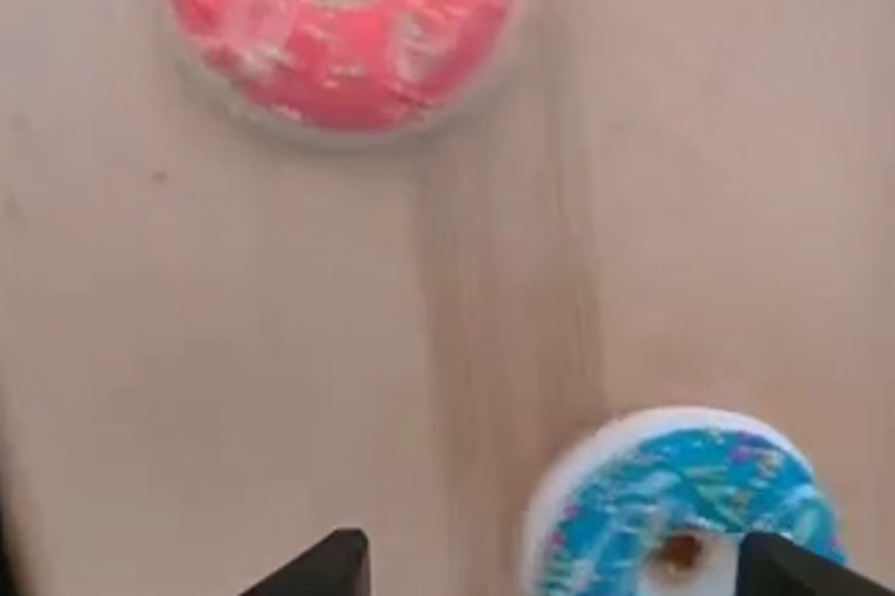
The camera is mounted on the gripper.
the pink donut at (341,20) offset from fingertips (cm)	left: 2.8, up: 6.5 and forward: 2.1
the blue sprinkled donut at (676,564) sideways distance from gripper (cm)	right: 1.7
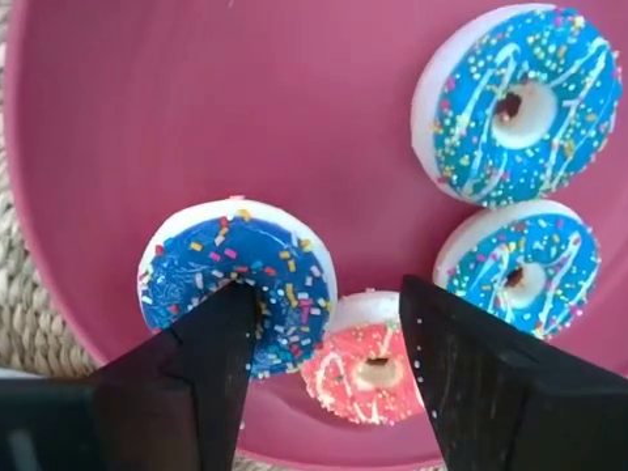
the red-pink donut at (360,373) offset from fingertips (cm)	right: 1.2, down: 3.0 and forward: 1.1
the dark-blue sprinkled donut at (241,241) sideways distance from gripper (cm)	left: 2.0
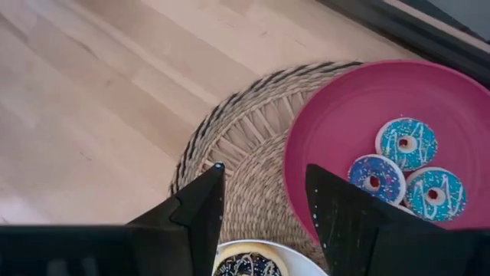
the red plate at (360,100) offset from fingertips (cm)	right: 10.3, up: 0.5 and forward: 14.3
